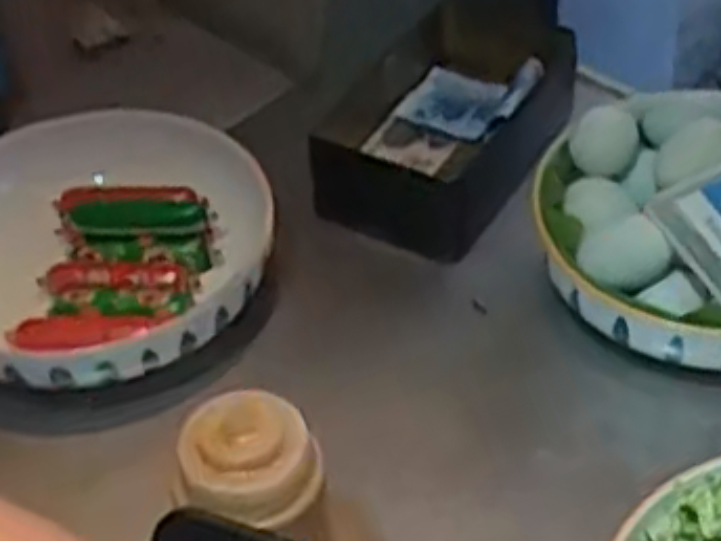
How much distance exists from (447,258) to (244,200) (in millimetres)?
148

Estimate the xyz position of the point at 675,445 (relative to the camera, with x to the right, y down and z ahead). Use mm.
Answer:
(183, 102, 723)

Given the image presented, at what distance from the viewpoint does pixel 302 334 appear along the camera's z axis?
78.1 centimetres

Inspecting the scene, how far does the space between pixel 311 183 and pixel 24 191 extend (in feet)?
0.606

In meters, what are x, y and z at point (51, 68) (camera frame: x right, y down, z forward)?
(-0.240, -0.158, 0.994)

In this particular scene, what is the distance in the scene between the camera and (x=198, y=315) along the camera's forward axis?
732 mm

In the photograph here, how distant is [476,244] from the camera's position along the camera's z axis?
2.811ft

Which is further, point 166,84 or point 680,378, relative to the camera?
point 166,84

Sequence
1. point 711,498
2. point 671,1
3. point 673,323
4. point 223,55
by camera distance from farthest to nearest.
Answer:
point 671,1, point 223,55, point 673,323, point 711,498

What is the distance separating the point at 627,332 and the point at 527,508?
116 mm

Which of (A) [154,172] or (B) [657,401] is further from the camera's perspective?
(A) [154,172]

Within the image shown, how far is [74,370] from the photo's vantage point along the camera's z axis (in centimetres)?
72.4

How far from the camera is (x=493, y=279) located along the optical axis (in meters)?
0.814

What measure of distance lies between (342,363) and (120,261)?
0.157 meters

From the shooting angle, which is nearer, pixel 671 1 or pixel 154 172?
pixel 154 172

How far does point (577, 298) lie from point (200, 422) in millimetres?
285

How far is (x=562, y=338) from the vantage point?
0.762 m

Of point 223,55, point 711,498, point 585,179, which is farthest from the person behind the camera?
point 223,55

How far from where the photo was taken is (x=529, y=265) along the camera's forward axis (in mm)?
804

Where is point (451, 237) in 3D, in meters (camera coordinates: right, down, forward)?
(0.064, -0.023, 0.875)

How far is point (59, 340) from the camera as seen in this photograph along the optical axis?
745 mm

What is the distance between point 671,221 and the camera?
72.7 cm

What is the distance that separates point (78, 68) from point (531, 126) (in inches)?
14.84
